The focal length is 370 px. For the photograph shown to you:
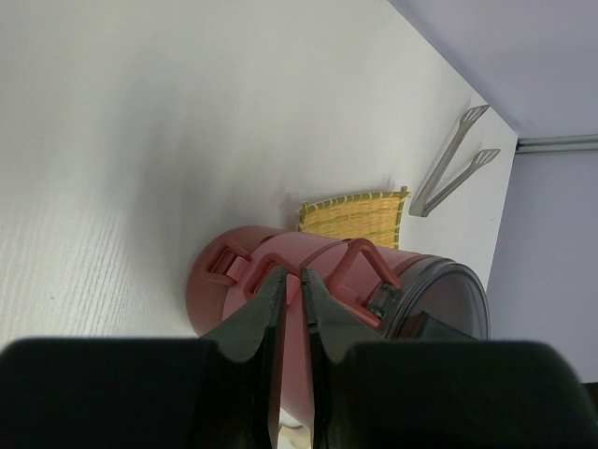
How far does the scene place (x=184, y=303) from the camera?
0.376 meters

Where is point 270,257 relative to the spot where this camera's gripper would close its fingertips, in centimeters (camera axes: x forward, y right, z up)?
(11.2, -2.0, -0.2)

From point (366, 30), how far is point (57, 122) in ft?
1.320

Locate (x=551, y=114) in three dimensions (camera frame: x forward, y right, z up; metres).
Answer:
(0.755, 0.527, 0.237)

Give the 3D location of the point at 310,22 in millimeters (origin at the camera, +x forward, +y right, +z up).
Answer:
(439, 12, 249)

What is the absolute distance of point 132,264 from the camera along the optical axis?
13.34 inches

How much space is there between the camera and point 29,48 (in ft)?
0.902

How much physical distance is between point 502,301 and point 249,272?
822 millimetres

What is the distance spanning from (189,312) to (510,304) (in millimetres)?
805

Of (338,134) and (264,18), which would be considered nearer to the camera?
(264,18)

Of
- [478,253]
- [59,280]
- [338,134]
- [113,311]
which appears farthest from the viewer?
[478,253]

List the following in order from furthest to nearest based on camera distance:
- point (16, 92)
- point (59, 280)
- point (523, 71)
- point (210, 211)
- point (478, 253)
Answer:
point (478, 253) > point (523, 71) > point (210, 211) > point (59, 280) > point (16, 92)

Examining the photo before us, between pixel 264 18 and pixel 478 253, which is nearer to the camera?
pixel 264 18

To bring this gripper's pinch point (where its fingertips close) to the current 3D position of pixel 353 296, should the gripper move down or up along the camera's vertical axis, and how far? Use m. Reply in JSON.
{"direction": "down", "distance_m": 0.020}

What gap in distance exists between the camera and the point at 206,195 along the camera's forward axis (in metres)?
0.379

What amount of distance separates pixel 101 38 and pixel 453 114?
580 millimetres

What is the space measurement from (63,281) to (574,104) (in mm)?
876

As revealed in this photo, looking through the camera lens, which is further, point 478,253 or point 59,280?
point 478,253

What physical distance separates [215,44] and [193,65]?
0.113 ft

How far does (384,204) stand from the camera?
54.8 cm

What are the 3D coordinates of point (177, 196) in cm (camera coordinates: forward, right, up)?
(35.9, -12.2, 3.1)

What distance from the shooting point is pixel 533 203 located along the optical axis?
2.887 feet

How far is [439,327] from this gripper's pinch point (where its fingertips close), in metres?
0.098

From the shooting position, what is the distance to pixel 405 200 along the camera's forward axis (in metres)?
0.599

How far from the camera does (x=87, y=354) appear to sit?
0.033 metres

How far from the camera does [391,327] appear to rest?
0.189 metres

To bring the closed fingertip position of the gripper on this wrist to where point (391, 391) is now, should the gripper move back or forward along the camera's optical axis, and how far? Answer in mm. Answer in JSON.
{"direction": "back", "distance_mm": 109}
